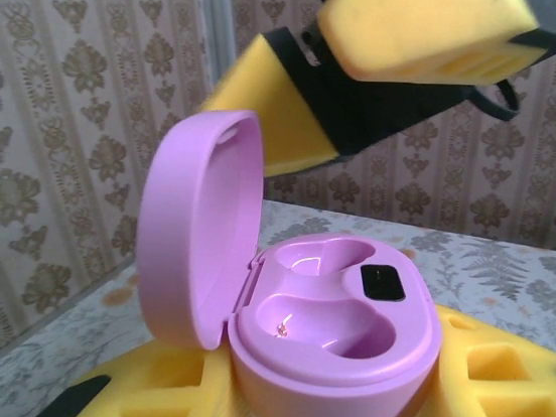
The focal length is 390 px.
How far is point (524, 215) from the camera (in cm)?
69.3
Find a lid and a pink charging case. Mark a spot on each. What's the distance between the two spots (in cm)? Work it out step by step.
Lid: pixel (182, 252), depth ≈ 5.7 cm
Pink charging case: pixel (327, 317), depth ≈ 7.5 cm
Offset in the image plane ≈ 2.6 cm
Depth offset = 7.5 - 5.7 = 1.8 cm
Distance = √(offset in the image plane² + depth offset²) = √(2.6² + 1.8²) = 3.2 cm
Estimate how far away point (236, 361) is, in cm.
6.5
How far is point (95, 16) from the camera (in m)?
0.540
